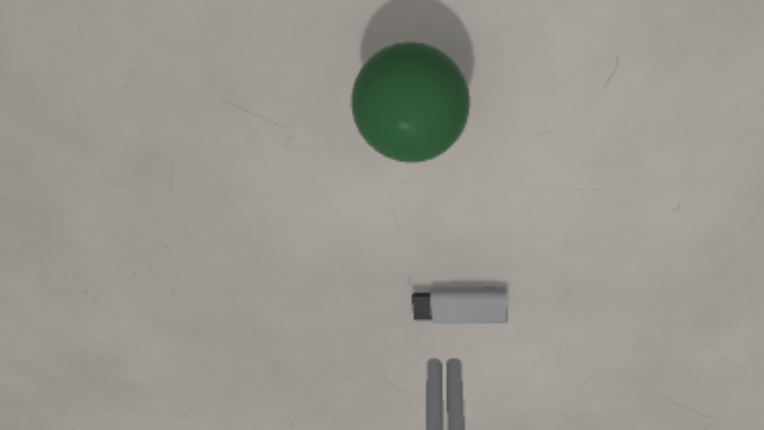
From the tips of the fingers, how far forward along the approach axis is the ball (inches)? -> 4.1in
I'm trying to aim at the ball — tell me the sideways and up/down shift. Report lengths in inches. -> 0.4in to the left; 1.1in up
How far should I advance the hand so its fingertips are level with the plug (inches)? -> 5.5in
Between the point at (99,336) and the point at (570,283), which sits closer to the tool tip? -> the point at (570,283)
